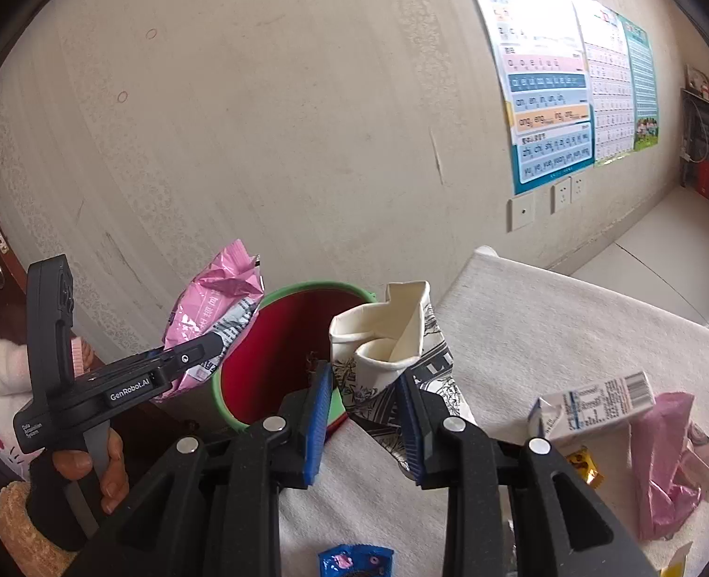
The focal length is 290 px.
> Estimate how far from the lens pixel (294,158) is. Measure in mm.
416 mm
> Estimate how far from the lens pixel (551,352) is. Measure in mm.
243 mm
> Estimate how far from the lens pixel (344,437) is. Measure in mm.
259 mm
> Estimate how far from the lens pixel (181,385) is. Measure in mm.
173 mm
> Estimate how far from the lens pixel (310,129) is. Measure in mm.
397 mm
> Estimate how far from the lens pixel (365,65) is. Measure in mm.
356 mm
